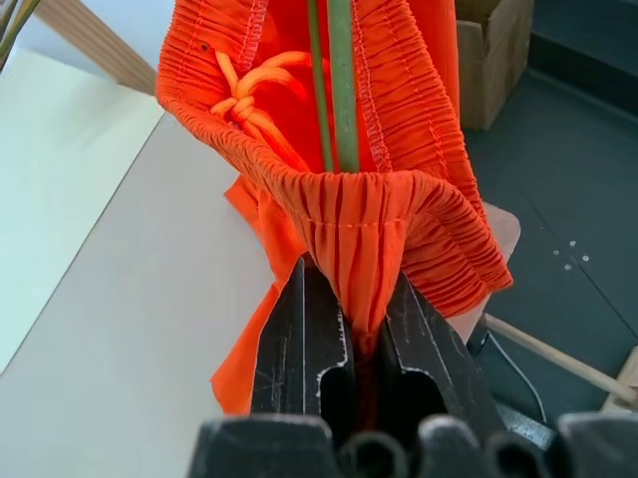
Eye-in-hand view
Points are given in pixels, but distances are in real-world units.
(1) How far would I have to move to get from the point at x=572, y=273 to the point at x=142, y=292 in a straight line?
Solution: 99.4 centimetres
(2) What's the range from the camera to the point at x=572, y=273?
Solution: 96.8 centimetres
(3) Tell me if the point at x=112, y=239 is nearer to the camera than 30 centimetres.
Solution: no
(4) Is the point at x=333, y=327 less than 3.7 centimetres from the camera?
Solution: no
